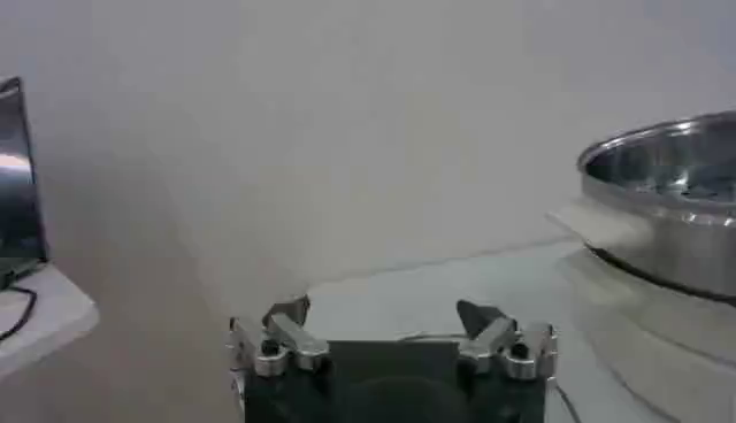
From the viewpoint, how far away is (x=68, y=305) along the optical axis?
38.0 cm

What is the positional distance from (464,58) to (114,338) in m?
0.956

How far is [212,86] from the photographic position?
657mm

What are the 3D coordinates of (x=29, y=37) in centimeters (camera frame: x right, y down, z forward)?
(-59.2, -30.8, 66.6)

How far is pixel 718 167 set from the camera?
0.425m

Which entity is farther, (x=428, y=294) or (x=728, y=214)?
(x=428, y=294)

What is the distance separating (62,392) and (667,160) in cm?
133.1

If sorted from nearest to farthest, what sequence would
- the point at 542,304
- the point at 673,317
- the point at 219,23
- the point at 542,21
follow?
the point at 673,317, the point at 542,304, the point at 542,21, the point at 219,23

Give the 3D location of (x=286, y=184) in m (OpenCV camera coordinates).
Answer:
(-0.145, -0.051, 0.701)

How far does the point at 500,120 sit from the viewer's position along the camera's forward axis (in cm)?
62.2

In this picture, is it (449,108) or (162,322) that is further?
(162,322)

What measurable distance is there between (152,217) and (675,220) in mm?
811

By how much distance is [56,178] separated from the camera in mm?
750

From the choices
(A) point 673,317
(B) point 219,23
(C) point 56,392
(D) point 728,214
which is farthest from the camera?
(C) point 56,392

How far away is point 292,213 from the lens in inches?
28.27

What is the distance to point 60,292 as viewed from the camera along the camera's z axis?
1.371 feet

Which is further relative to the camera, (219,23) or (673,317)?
(219,23)

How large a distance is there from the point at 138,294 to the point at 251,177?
0.395m

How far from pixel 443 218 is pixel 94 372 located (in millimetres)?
916

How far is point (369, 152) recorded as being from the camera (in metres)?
0.664

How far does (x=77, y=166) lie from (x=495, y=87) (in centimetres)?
79.0

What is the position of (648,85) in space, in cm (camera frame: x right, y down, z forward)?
(44.0, -19.7, 58.6)

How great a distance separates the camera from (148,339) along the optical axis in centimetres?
86.4
